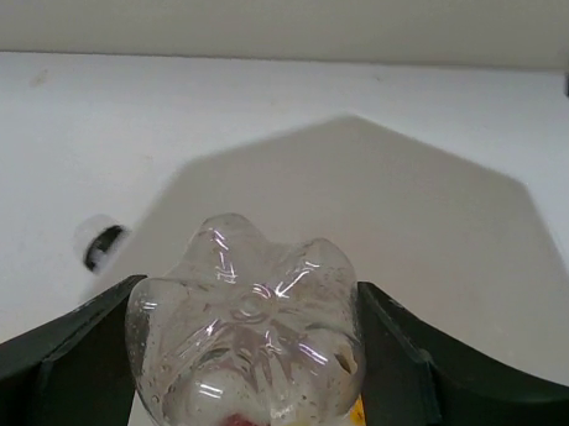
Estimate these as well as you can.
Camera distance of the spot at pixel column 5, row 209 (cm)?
64.5 centimeters
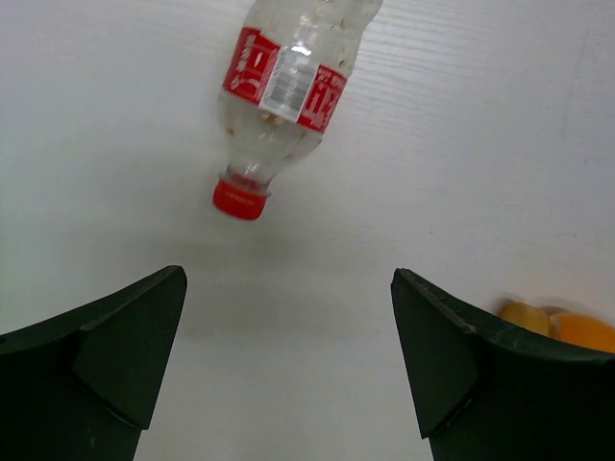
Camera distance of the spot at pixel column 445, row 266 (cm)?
27.8 centimeters
